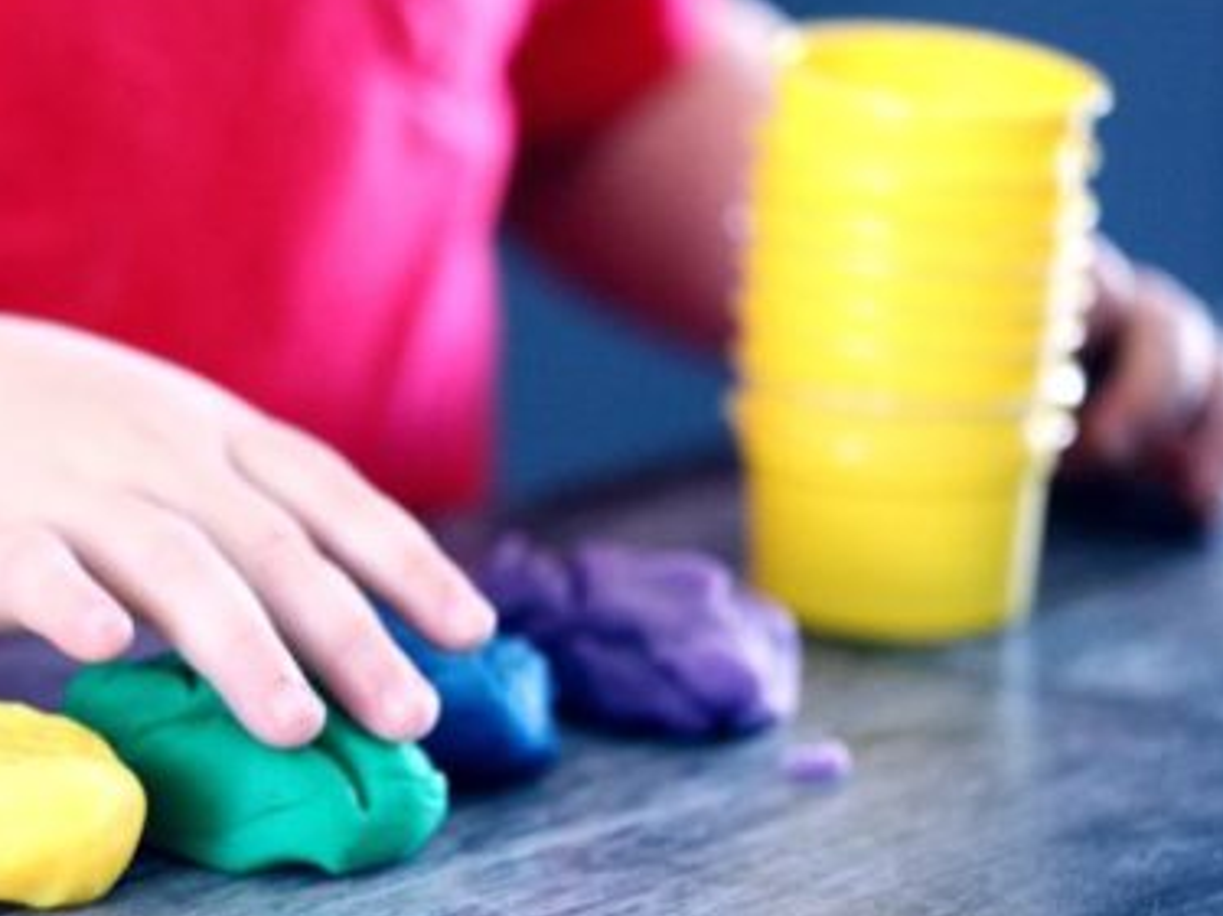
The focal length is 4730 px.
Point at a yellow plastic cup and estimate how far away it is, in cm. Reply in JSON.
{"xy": [895, 516], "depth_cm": 88.9}
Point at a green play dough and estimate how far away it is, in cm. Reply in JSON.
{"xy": [256, 780], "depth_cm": 74.1}
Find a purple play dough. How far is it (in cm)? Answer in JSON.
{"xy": [647, 637], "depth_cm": 81.7}
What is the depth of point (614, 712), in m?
0.817
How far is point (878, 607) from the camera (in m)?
0.890
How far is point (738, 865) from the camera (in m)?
0.754
